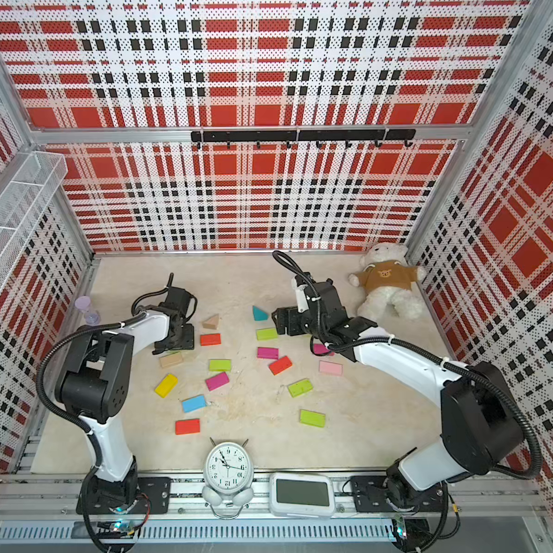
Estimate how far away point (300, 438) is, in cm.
83.8
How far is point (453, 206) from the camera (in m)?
1.03
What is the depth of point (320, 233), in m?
1.25
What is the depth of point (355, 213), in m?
1.17
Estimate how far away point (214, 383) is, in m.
0.92
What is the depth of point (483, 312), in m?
0.91
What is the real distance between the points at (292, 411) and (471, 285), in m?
0.62
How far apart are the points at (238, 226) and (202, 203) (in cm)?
16.1
